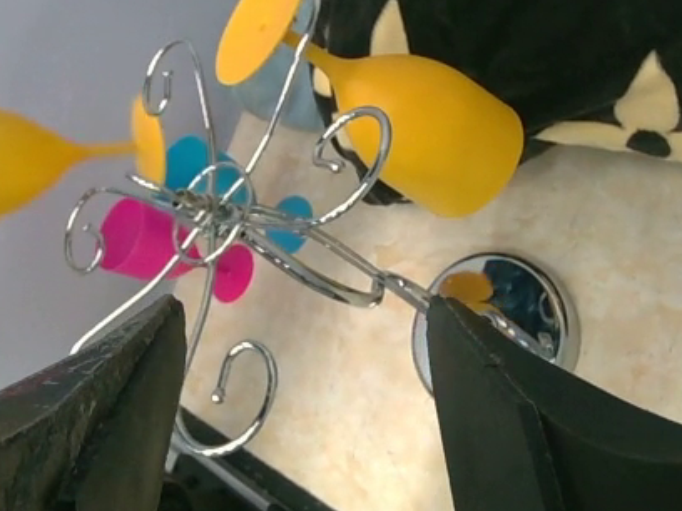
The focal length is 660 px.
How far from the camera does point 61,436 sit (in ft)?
0.252

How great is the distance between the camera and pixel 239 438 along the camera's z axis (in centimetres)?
69.9

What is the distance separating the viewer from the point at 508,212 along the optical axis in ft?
1.939

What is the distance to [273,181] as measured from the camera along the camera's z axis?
80.7 centimetres

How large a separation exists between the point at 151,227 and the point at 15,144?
258mm

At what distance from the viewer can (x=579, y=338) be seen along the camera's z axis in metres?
0.519

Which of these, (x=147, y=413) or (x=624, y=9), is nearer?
(x=147, y=413)

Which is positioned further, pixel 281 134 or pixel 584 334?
pixel 281 134

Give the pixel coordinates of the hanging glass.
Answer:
[423, 131]

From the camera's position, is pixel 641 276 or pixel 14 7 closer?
pixel 641 276

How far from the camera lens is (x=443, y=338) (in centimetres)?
13.3

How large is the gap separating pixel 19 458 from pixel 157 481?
6.4 cm

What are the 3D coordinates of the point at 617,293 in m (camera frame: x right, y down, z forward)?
(0.214, 0.029, 0.512)

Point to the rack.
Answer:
[268,239]

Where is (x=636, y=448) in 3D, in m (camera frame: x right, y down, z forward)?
(0.030, 0.020, 0.068)

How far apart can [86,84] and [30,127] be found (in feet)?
1.308

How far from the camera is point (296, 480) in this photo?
2.157ft

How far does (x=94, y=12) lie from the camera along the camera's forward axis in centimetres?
78.1

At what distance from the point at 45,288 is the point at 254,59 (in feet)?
2.038
